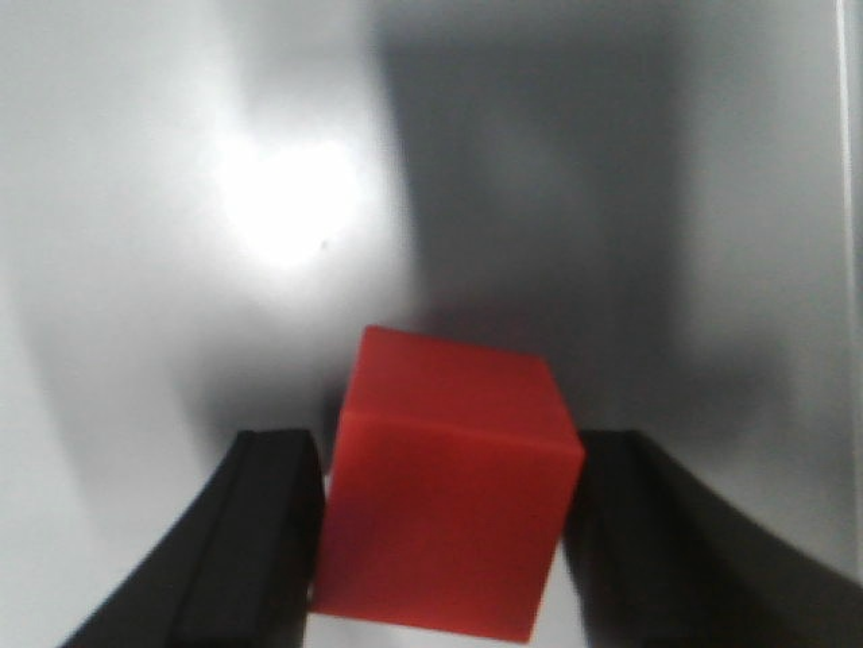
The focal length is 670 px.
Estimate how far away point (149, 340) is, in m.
0.132
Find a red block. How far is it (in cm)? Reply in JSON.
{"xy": [460, 452], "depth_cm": 9.5}
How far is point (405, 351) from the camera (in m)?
0.121
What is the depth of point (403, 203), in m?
0.124
